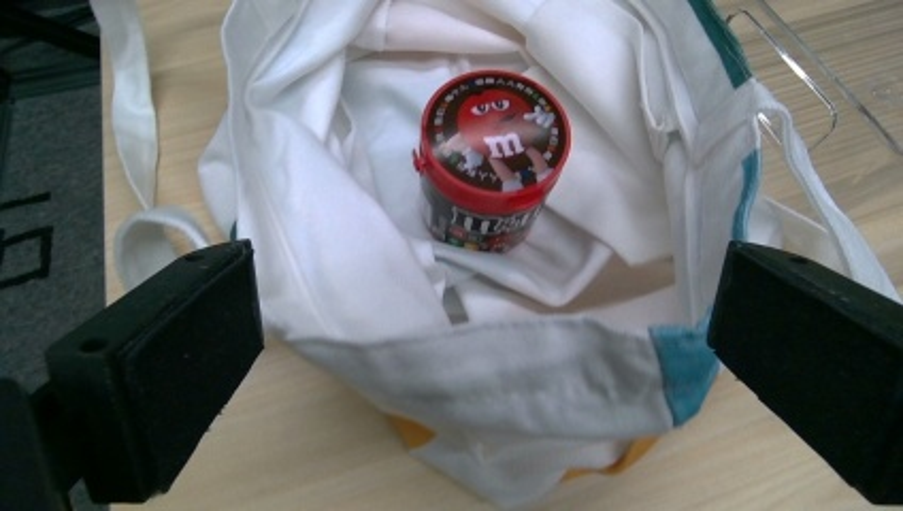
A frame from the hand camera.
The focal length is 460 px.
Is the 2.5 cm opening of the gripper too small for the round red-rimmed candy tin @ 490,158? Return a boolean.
true
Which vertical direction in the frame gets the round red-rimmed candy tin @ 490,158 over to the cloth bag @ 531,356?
down
